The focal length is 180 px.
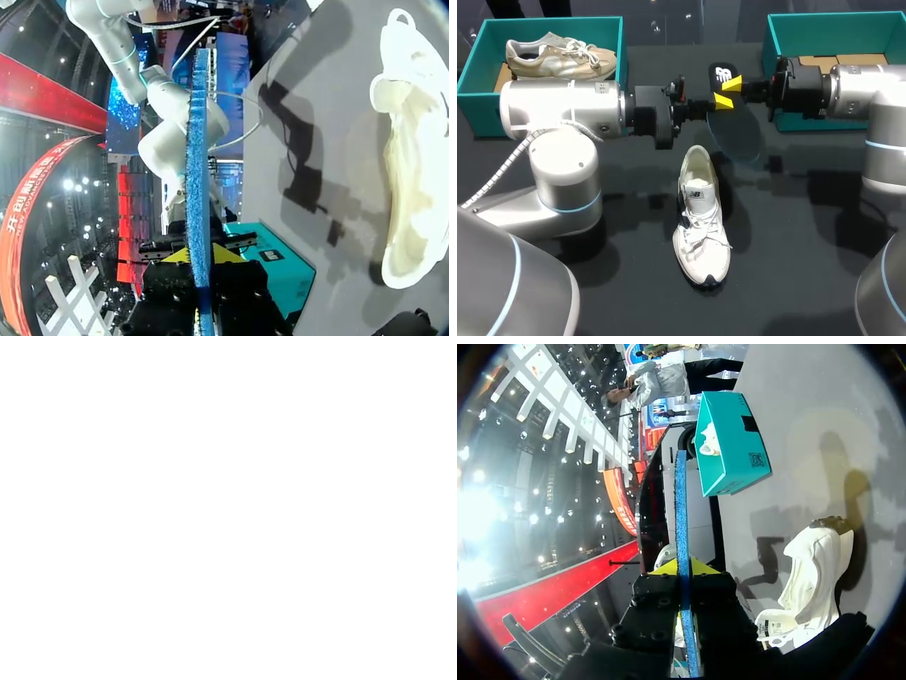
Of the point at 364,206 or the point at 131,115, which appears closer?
the point at 364,206

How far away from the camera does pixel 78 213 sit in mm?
3702

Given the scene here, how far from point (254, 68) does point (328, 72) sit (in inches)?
100.04

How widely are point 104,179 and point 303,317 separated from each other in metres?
6.217

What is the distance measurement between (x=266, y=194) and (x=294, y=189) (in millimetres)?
193

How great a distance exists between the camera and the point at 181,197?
0.262m

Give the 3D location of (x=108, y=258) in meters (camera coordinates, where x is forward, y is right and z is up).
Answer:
(4.619, -3.903, -3.024)

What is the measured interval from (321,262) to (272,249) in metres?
0.157

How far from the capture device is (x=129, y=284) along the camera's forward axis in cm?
467.9

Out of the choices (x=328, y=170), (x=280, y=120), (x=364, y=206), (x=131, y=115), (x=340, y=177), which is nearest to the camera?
(x=364, y=206)

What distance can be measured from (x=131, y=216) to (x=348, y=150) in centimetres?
607.2

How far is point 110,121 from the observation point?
218.8 cm

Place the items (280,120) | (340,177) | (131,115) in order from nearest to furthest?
1. (340,177)
2. (280,120)
3. (131,115)

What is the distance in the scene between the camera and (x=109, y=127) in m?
2.196

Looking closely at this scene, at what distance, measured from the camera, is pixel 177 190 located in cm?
27.7

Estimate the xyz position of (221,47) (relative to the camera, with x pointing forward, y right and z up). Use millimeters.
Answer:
(2293, -22, 1839)

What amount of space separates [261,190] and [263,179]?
1.56 inches

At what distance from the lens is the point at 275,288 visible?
0.971ft

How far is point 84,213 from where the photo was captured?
3.987 meters

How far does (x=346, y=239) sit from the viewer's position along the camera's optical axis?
9.98 inches

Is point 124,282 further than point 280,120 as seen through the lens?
Yes

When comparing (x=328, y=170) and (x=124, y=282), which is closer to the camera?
(x=328, y=170)

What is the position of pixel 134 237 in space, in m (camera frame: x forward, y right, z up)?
(5.168, -2.968, -2.279)
